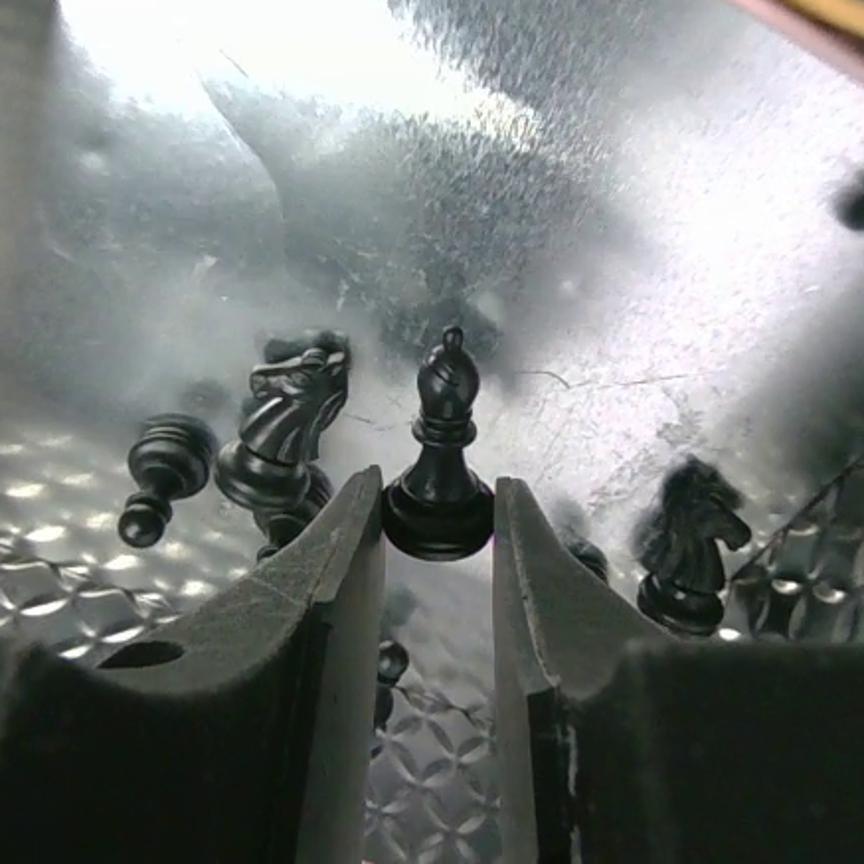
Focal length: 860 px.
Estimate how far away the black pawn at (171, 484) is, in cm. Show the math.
Actual size ~ 1.3 cm
Edges: (131, 473), (198, 491)
Size in pixels = sqrt((198 - 131)**2 + (491 - 473)**2) = 69 px
Depth = focal length * actual size / size in pixels = 860 * 1.3 / 69 = 16.2 cm
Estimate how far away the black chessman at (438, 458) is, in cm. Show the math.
Actual size ~ 3.3 cm
Edges: (438, 345), (438, 560)
Size in pixels = 560 - 345 = 215 px
Depth = focal length * actual size / size in pixels = 860 * 3.3 / 215 = 13.2 cm
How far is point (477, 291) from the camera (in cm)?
15.1
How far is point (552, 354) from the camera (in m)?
0.16
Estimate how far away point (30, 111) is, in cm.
13.5
